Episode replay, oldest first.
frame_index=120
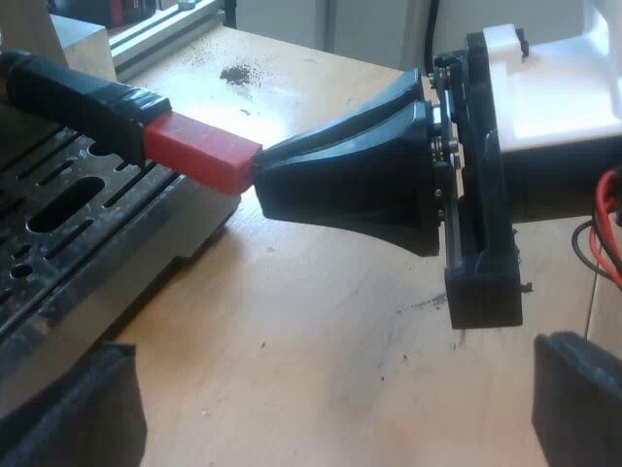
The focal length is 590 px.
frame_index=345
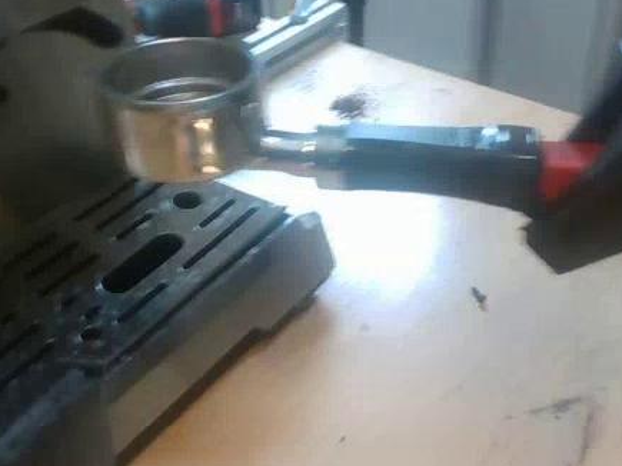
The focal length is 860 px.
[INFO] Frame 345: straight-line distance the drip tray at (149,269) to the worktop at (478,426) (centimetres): 19.8
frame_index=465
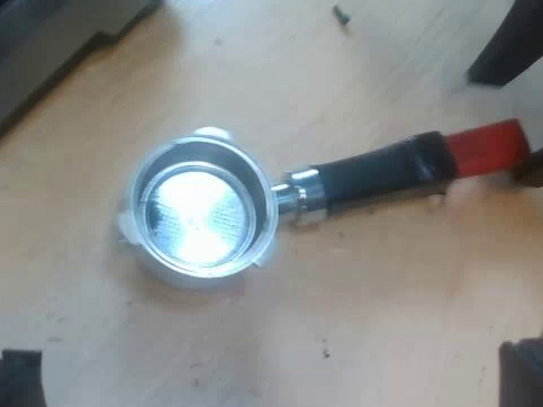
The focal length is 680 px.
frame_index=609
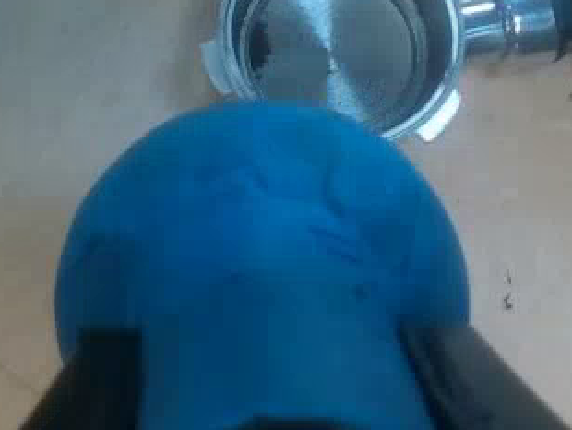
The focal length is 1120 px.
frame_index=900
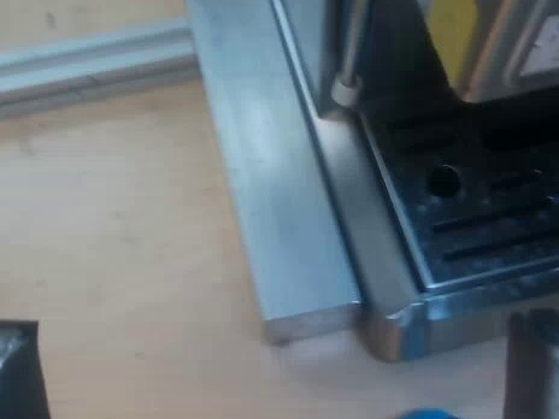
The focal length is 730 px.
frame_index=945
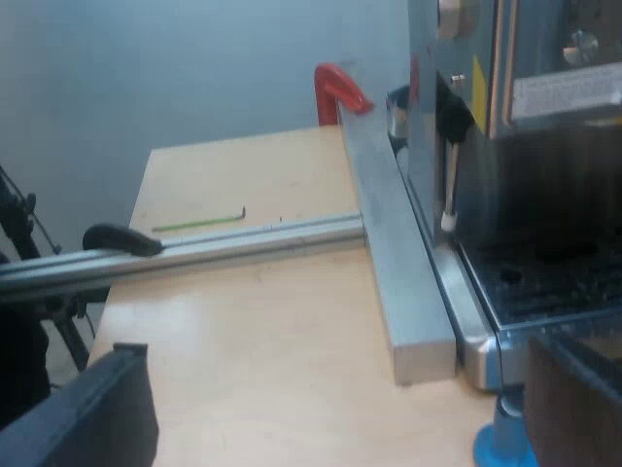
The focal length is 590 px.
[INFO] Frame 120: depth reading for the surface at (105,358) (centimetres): 10.8
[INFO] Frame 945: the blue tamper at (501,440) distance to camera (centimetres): 40.6
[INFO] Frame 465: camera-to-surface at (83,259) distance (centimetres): 28.9
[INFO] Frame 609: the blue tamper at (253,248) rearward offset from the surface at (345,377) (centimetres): 2.4
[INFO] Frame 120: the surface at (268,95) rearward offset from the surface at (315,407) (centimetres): 26.3
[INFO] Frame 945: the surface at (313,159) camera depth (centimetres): 80.3
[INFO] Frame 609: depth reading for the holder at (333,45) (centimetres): 29.1
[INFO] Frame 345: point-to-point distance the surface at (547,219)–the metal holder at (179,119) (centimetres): 13.3
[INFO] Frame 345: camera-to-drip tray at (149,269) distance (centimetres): 48.7
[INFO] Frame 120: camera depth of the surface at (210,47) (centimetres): 66.9
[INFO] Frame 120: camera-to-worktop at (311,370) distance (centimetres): 34.8
